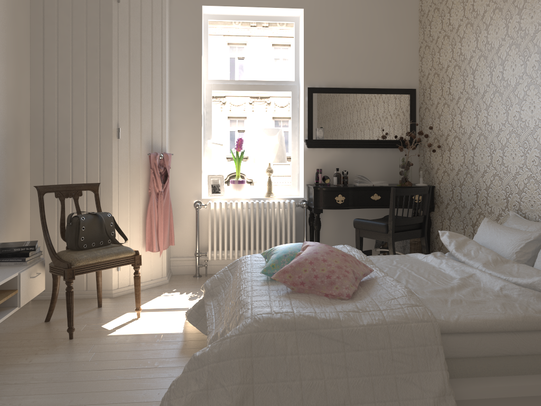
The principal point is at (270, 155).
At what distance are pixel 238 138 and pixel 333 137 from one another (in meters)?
0.91

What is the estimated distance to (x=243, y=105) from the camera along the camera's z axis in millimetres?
4599

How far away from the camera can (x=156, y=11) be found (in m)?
3.91

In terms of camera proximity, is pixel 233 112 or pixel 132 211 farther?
pixel 233 112

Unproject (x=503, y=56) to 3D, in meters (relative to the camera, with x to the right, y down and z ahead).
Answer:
(1.57, -0.67, 3.13)

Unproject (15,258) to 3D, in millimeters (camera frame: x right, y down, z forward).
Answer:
(-1498, 599, 2733)

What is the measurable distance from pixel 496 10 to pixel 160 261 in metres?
3.22

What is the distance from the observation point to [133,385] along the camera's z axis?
7.25 feet

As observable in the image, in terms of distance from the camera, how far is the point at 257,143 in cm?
436

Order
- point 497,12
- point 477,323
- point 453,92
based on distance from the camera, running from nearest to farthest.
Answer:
point 477,323 → point 497,12 → point 453,92

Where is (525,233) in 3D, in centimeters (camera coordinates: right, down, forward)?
(136, 41, 249)

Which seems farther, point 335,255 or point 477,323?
point 335,255

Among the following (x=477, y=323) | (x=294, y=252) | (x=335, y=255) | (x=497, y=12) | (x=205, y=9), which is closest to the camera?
(x=477, y=323)

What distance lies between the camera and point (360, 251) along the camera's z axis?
266cm

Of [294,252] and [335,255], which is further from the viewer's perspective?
[294,252]

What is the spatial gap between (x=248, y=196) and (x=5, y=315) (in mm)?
2406

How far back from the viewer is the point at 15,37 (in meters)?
3.28

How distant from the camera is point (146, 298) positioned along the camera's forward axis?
3.57 metres

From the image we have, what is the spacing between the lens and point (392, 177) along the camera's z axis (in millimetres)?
4482

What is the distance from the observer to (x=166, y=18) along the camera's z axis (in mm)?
3990

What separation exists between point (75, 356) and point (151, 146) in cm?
178

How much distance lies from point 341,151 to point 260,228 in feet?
3.45

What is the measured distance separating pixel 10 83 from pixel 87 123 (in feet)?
1.92
